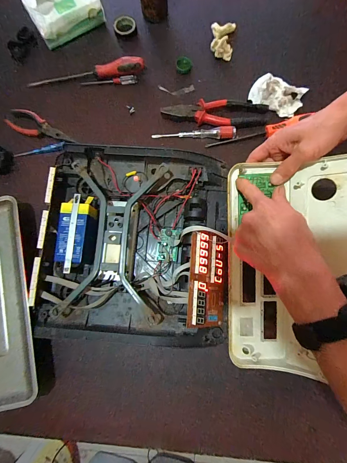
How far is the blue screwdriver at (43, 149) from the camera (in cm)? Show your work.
Edges: (14, 157), (65, 144)
True size across the view ~ 10.7 cm
Apparent size = sqrt((65 - 14)**2 + (157 - 144)**2) = 53 px
Focal length ~ 250 px
Depth = focal length * true size / apparent size = 250 * 10.7 / 53 = 50.5 cm
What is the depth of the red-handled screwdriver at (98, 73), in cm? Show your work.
Edges: (28, 84), (144, 63)
True size across the view ~ 24.7 cm
Apparent size = sqrt((144 - 28)**2 + (84 - 63)**2) = 118 px
Depth = focal length * true size / apparent size = 250 * 24.7 / 118 = 52.3 cm
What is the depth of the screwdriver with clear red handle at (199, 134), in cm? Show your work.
Edges: (152, 138), (236, 132)
True size across the view ~ 16.9 cm
Apparent size = sqrt((236 - 152)**2 + (138 - 132)**2) = 84 px
Depth = focal length * true size / apparent size = 250 * 16.9 / 84 = 50.3 cm
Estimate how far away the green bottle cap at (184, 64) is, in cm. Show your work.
Edges: (184, 56), (184, 74)
True size across the view ~ 4.0 cm
Apparent size = 74 - 56 = 18 px
Depth = focal length * true size / apparent size = 250 * 4.0 / 18 = 55.6 cm
